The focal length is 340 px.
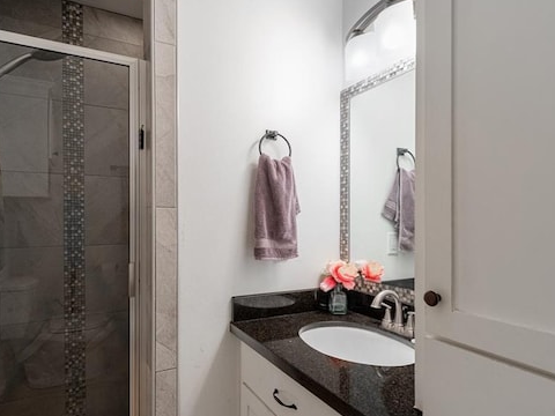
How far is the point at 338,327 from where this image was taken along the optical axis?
4.29ft

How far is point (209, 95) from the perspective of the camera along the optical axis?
50.3 inches

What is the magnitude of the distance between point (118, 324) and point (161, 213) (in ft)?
2.26

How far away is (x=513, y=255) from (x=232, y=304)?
0.97 metres

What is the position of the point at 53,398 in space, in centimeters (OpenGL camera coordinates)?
(-108, -92, -152)

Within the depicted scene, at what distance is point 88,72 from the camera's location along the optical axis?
140 centimetres

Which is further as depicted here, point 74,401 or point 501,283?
point 74,401

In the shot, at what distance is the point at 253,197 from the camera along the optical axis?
4.44ft

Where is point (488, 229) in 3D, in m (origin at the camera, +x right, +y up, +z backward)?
(0.36, -0.04, -0.60)

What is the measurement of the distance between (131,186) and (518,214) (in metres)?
1.31

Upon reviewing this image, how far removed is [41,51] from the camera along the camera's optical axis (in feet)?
4.34

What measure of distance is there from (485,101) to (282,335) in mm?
912

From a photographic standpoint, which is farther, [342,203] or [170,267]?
[342,203]

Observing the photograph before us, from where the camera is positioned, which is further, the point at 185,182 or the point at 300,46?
the point at 300,46

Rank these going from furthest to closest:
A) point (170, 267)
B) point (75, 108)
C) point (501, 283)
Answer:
1. point (75, 108)
2. point (170, 267)
3. point (501, 283)

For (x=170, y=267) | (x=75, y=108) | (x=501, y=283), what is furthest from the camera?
(x=75, y=108)

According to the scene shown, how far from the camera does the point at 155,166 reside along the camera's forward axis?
1.17 meters

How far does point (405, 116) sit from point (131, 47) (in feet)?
5.98

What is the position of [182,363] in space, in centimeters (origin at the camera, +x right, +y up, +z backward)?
(-36, -58, -120)

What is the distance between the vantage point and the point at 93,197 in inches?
57.9

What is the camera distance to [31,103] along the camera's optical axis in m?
1.40

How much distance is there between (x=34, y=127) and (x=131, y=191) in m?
0.53

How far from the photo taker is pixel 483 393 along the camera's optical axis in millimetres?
588
